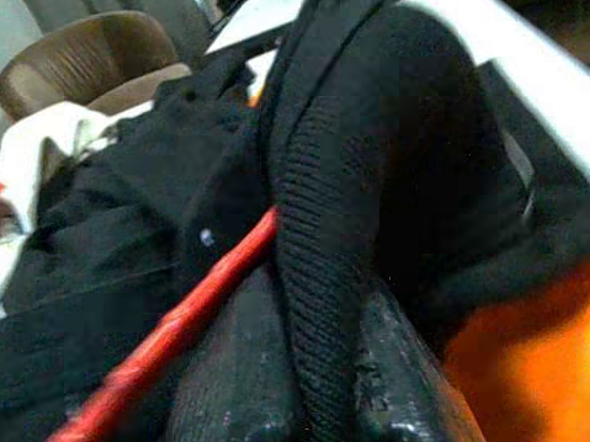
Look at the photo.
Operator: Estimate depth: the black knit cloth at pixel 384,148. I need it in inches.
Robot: roughly 3.1 inches
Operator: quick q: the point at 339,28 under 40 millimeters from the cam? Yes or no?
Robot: no
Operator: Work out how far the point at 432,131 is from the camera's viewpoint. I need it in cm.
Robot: roughly 9.5 centimeters
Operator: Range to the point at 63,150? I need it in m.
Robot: roughly 0.373 meters
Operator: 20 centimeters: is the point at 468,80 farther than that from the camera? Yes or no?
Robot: no
